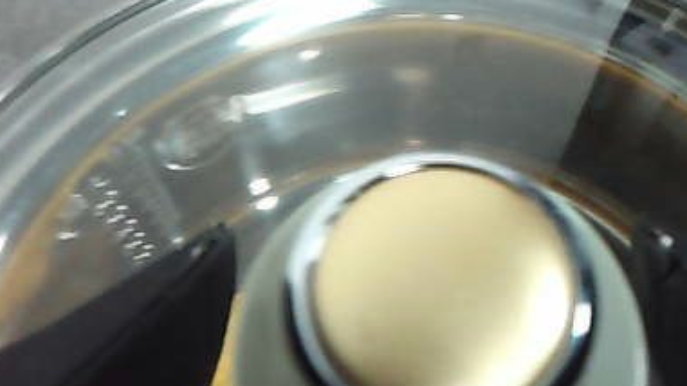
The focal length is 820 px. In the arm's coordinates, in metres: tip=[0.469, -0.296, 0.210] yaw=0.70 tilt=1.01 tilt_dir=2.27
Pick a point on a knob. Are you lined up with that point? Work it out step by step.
Knob: pixel (442, 321)
Spot straight below the gripper: (433, 248)
Offset right in the picture: about 0.002 m
Offset up in the picture: about -0.015 m
Picture right, in the arm's axes = (cos(yaw), sin(yaw)) = (cos(0.70), sin(0.70)) = (0.765, 0.644)
Picture up, in the arm's axes = (-sin(yaw), cos(yaw)) = (-0.644, 0.765)
Move = offset right * picture right + offset up * picture up = 0.002 * (0.765, 0.644) + (-0.015) * (-0.644, 0.765) = (0.011, -0.010) m
New position = tip + move = (0.469, -0.296) + (0.011, -0.010) = (0.480, -0.306) m
Length of the move = sqrt(0.011^2 + (-0.010)^2) = 0.015 m
Lined up (within 0.02 m)? 0.015 < 0.02, so yes
